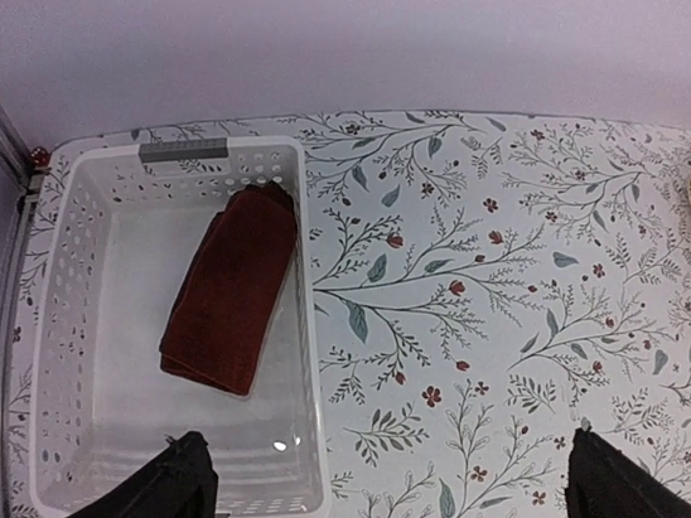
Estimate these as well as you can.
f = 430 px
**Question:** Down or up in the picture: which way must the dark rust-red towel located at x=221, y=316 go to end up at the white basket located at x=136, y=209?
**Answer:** Up.

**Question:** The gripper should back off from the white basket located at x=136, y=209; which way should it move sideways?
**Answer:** Right.

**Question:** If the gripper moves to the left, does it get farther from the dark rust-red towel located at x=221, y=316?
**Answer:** No.

